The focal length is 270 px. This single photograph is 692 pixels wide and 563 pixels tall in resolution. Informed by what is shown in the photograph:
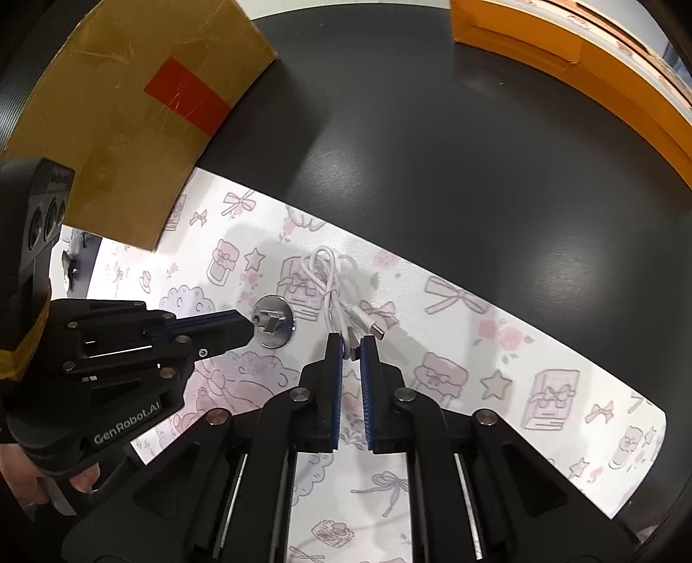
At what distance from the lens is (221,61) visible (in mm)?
192

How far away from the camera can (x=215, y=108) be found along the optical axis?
0.225 meters

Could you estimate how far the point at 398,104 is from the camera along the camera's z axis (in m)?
0.183

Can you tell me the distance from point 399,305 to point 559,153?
0.169 metres

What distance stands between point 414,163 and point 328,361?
143 millimetres

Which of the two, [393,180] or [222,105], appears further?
[222,105]

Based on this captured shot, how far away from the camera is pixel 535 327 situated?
130 mm

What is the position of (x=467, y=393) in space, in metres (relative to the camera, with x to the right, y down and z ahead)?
(0.072, 0.071, 0.137)

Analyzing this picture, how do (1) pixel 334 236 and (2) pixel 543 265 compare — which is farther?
(1) pixel 334 236

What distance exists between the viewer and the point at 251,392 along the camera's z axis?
7.13 inches

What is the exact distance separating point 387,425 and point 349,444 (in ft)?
0.352

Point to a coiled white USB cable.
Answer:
[329,286]

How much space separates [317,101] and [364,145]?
0.078 meters

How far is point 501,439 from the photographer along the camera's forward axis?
0.056 meters

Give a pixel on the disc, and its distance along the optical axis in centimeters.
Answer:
(279, 323), 18.1 centimeters

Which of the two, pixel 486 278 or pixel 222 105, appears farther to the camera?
pixel 222 105

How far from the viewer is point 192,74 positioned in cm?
17.5

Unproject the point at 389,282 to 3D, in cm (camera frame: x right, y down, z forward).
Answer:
(2.6, 0.5, 16.3)

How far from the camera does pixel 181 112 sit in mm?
195
